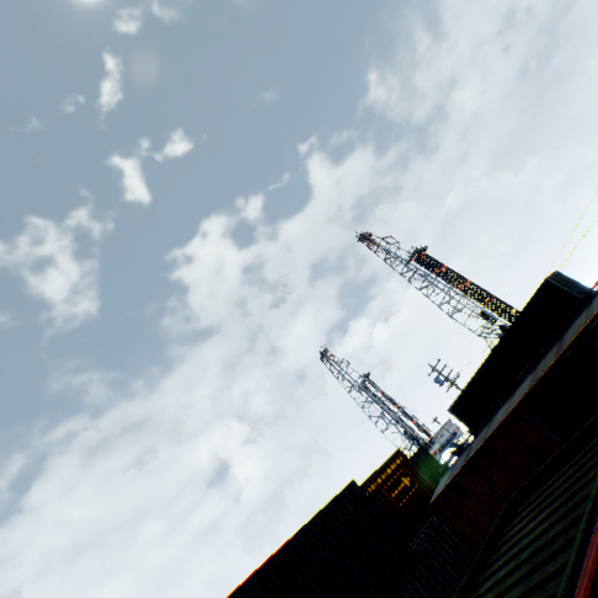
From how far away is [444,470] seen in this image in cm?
1488

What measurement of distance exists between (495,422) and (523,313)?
15954 millimetres

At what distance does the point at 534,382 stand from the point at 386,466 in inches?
498

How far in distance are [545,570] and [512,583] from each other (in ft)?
2.13

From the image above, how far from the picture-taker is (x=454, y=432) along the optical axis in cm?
7541

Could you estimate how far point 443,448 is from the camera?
74.1 meters

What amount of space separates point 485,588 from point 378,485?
17001 mm

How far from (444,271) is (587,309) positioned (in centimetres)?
5751

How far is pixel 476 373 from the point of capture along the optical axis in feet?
93.2

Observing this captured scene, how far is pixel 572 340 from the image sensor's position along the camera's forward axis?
957 centimetres

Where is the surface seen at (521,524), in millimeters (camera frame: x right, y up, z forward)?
(2586, -2589, 5005)

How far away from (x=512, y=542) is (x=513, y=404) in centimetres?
715

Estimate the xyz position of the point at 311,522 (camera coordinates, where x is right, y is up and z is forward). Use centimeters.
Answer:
(45, -797, 1521)

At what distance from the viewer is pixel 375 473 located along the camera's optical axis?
2076 centimetres

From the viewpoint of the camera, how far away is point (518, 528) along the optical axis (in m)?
5.00

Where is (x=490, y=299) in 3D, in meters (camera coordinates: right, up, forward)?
(28.41, 0.32, 60.07)

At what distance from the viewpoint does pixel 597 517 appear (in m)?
2.83

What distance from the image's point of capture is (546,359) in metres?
10.7
